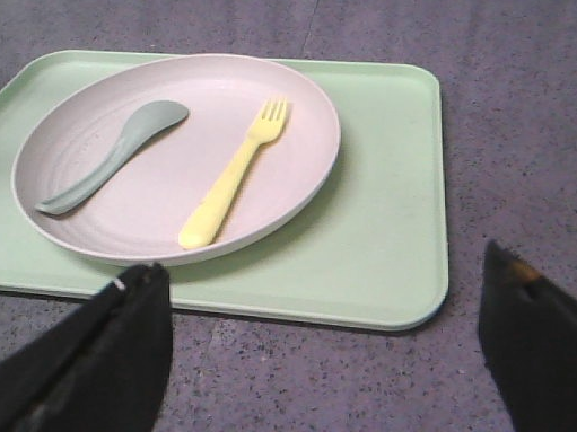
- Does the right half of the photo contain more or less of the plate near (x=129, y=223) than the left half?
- less
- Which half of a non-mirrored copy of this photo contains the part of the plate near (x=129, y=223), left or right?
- left
